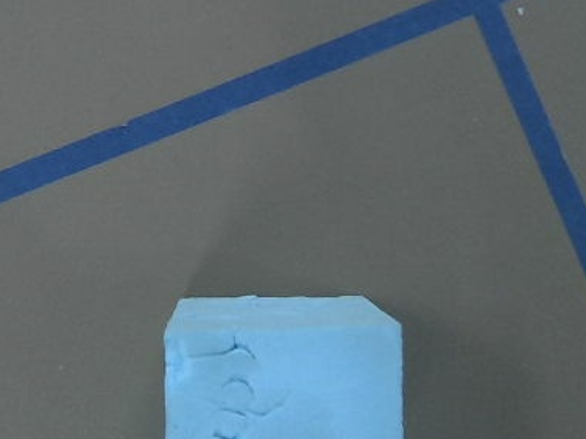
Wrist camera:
Q: Find the distance between the block at (285, 421) and the camera. Answer in a sentence.
A: The camera is separated from the block at (285, 421) by 18.5 cm.
Q: I'm wondering how far the block at (285, 421) is from the spot at (17, 403). Answer in a sentence.
A: The vector from the spot at (17, 403) to the block at (285, 421) has a length of 10.5 cm.
Q: Give me the range from the camera to the spot at (58, 313). Answer in a sentence.
A: In camera coordinates, the spot at (58, 313) has a depth of 24.0 cm.
Q: What depth would a depth sensor at the camera report for the spot at (432, 11)? Answer in a sentence.
A: Looking through the camera, the spot at (432, 11) is about 24.7 cm away.
Q: Now find how far the spot at (432, 11) is from the spot at (530, 431). Answer in a sentence.
A: distance from the spot at (530, 431) to the spot at (432, 11) is roughly 14.8 cm
Q: How far off is the spot at (64, 414) from whoever took this picture? Answer in a sentence.
A: Relative to the camera, the spot at (64, 414) sits at a depth of 24.1 cm.
